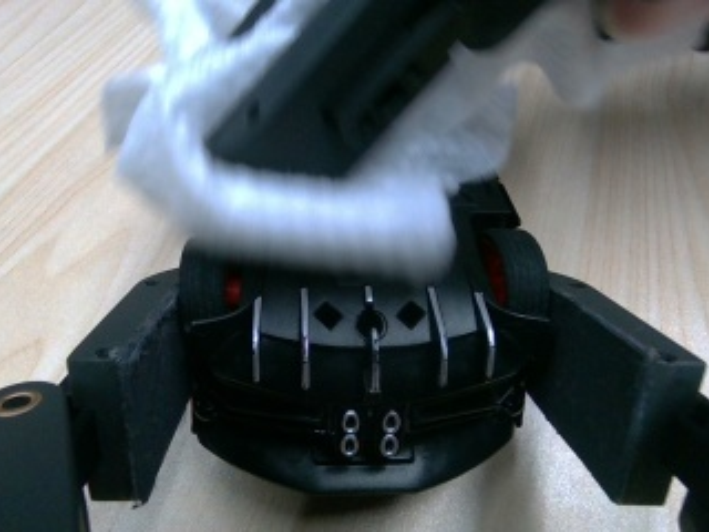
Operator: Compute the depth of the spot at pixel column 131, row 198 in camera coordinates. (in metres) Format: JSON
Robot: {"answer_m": 0.155}
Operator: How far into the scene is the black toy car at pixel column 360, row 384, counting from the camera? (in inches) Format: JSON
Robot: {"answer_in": 2.9}
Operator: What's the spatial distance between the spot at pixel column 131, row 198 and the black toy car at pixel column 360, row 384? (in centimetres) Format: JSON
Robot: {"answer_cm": 11.9}
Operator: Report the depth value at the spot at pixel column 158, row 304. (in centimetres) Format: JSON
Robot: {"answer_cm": 7.6}
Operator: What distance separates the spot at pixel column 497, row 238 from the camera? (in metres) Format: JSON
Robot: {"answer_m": 0.086}
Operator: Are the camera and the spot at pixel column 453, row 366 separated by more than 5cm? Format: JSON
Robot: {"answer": true}
